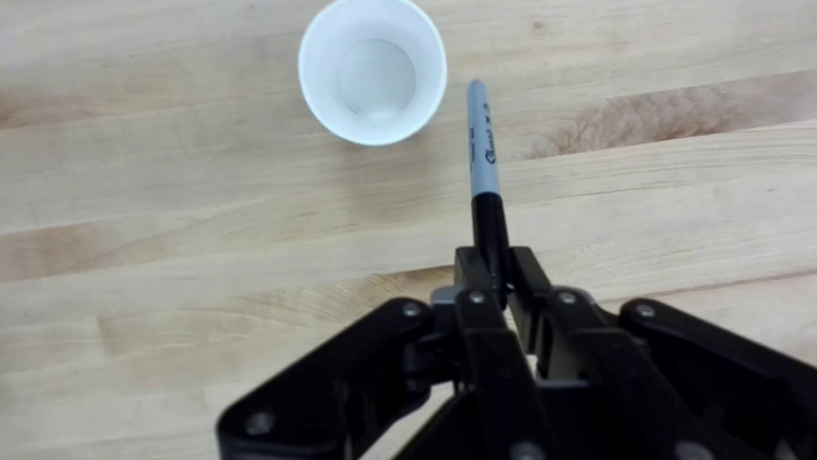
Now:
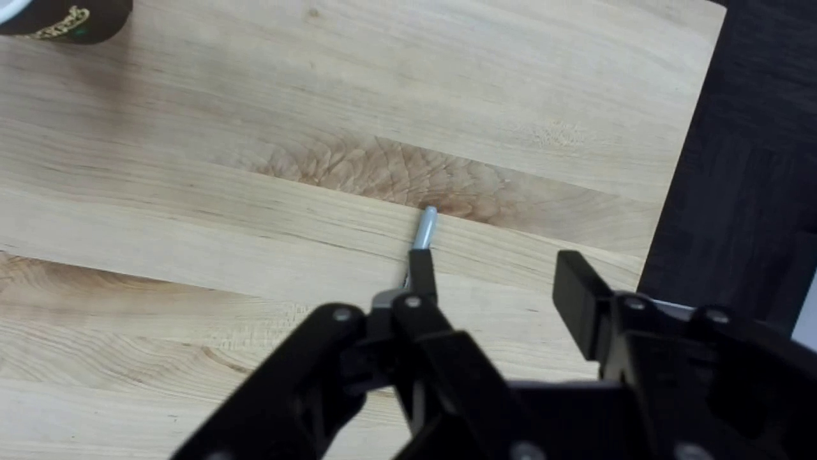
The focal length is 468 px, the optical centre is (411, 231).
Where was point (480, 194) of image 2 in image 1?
[703, 111]
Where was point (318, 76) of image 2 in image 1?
[552, 70]
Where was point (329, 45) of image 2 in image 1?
[555, 43]
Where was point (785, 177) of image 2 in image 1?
out of view
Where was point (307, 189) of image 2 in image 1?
[566, 158]
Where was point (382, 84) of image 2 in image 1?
[601, 56]
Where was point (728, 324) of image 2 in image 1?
on the gripper
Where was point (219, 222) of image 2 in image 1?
[510, 205]
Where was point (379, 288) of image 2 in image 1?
[639, 214]
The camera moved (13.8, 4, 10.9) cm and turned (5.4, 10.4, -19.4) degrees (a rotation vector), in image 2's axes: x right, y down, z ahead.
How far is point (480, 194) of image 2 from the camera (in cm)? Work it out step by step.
In image 1: (703, 111)
Lens distortion: small
Without the rotation = (703, 111) rotated by (-5.4, -10.4, 19.4) degrees = (608, 244)
Parallax in x = 608 − 480 = 128 px
Pixels from centre = 608 − 411 = 197 px
Depth = (focal length × move right − pixels from centre × move ahead) / parallax = (468 × 13.8 − 197 × 10.9) / 128 = (6458.4 − 2147.3) / 128 = 4311.1 / 128 = 33.7 cm
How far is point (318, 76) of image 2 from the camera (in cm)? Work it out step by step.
In image 1: (552, 70)
Lens distortion: small
Without the rotation = (552, 70) rotated by (-5.4, -10.4, 19.4) degrees = (497, 161)
Parallax in x = 497 − 318 = 179 px
Pixels from centre = 497 − 411 = 86 px
Depth = (focal length × move right − pixels from centre × move ahead) / parallax = (468 × 13.8 − 86 × 10.9) / 179 = (6458.4 − 937.4) / 179 = 5521 / 179 = 30.8 cm
